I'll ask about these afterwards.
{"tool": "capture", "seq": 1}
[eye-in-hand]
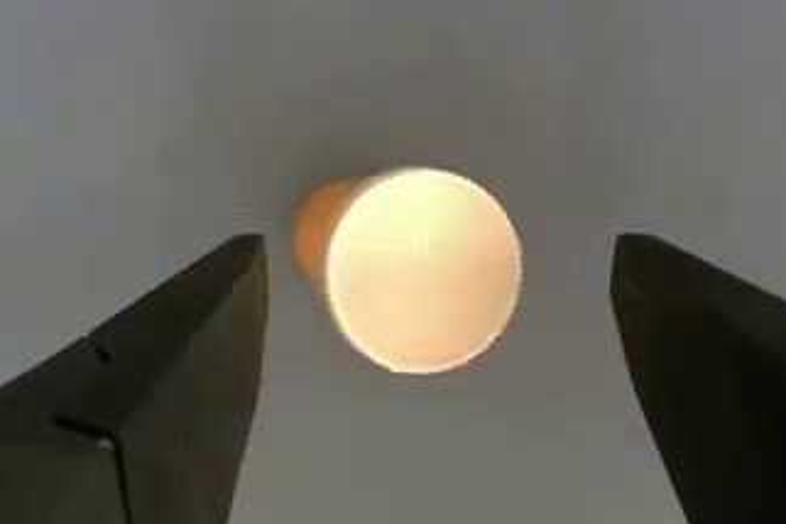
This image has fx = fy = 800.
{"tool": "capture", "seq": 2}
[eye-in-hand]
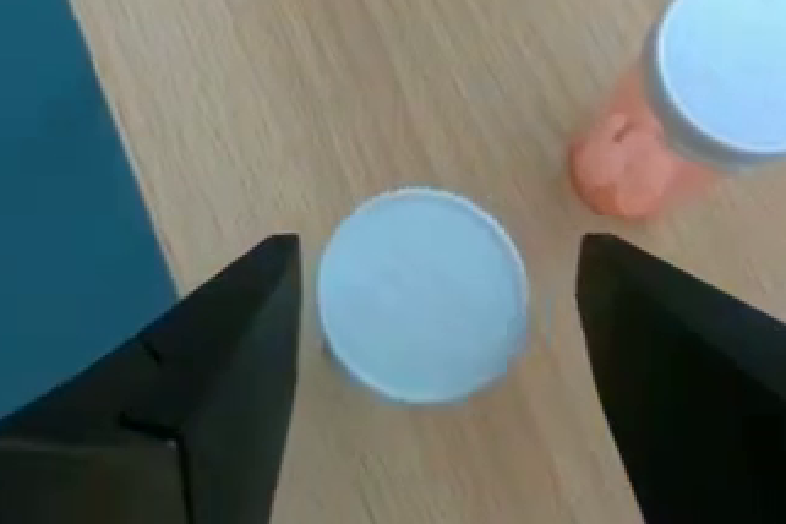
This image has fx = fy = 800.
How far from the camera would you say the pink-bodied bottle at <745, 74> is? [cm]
About 10.5 cm
